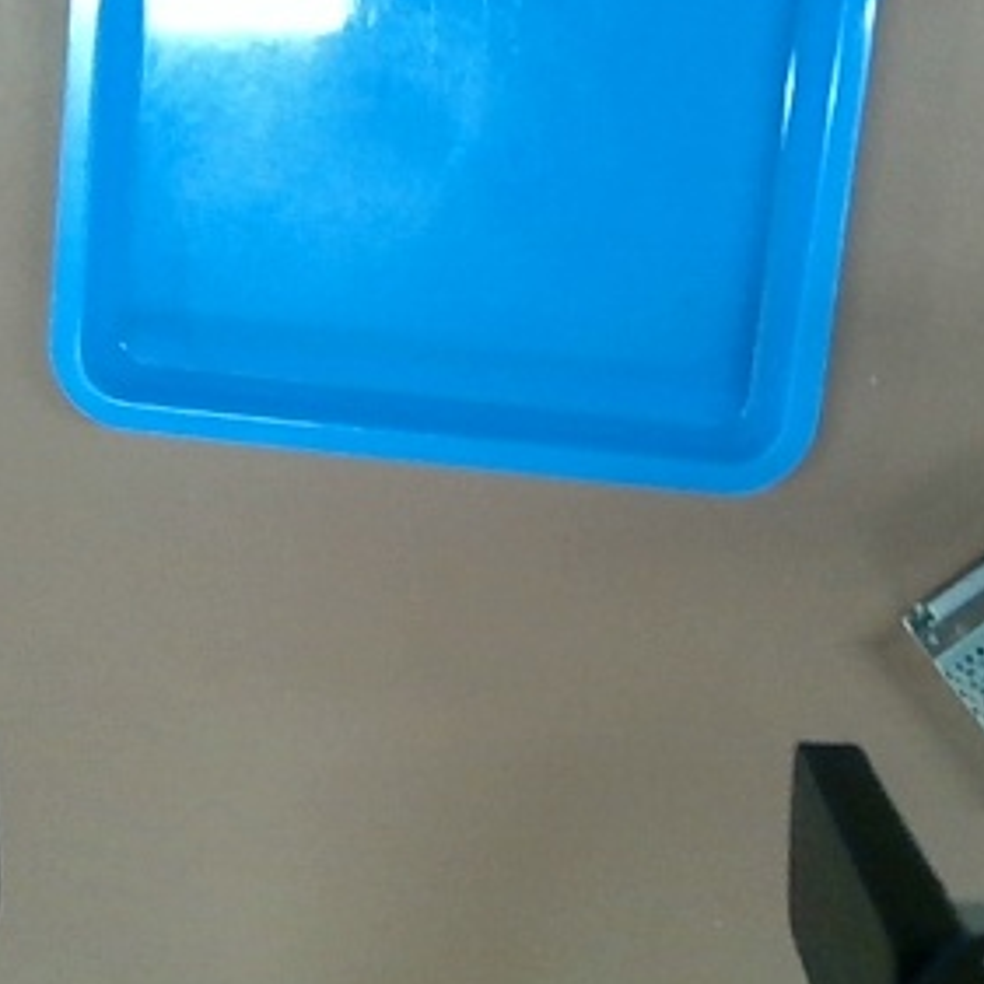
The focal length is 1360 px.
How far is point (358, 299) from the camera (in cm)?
60.9
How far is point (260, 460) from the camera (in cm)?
62.0
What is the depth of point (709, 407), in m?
0.61
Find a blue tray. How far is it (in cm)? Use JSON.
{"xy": [460, 131], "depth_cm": 59.8}
